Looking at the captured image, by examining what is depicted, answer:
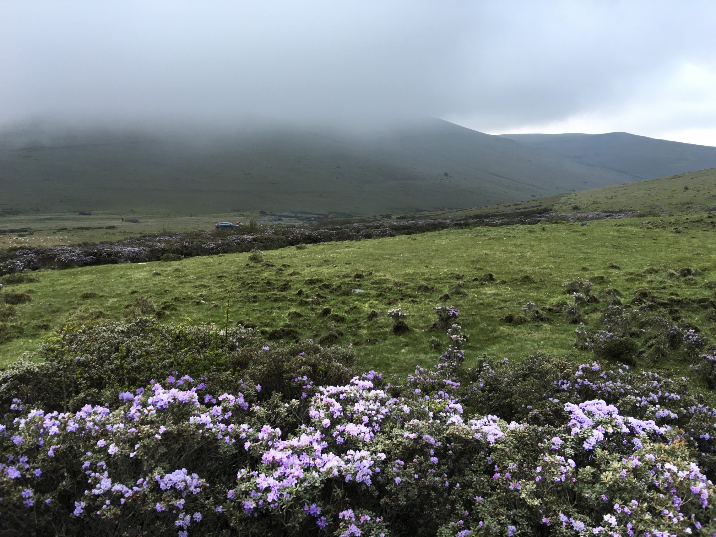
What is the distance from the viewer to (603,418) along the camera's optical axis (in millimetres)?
5129

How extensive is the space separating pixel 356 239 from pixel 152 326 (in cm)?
3300

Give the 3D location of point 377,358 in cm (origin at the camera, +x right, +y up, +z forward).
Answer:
(63, -299, 1135)

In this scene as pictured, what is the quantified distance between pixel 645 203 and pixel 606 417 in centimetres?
7202

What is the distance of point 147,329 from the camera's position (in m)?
8.82

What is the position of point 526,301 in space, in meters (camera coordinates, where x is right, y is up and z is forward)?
(7.63, -1.49, 15.47)

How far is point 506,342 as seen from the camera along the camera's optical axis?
39.2ft

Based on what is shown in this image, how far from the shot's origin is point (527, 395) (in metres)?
7.21

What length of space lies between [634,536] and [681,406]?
4.53 meters

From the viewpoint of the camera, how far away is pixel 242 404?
559 centimetres

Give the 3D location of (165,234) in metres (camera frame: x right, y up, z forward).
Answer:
(-30.04, 5.23, 53.25)

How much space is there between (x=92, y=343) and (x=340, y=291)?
1196 cm

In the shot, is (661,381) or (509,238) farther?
(509,238)

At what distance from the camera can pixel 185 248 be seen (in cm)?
3509

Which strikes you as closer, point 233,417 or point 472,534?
point 472,534

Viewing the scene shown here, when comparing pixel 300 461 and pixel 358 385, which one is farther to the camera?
pixel 358 385

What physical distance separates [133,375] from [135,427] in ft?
8.98

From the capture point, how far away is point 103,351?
718 cm

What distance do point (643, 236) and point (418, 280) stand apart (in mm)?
22155

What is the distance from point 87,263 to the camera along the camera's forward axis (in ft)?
96.6

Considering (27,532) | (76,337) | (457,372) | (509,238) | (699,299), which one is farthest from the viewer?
(509,238)

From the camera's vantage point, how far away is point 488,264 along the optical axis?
22750mm

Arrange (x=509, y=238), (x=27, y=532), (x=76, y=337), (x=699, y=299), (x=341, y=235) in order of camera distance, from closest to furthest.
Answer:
1. (x=27, y=532)
2. (x=76, y=337)
3. (x=699, y=299)
4. (x=509, y=238)
5. (x=341, y=235)
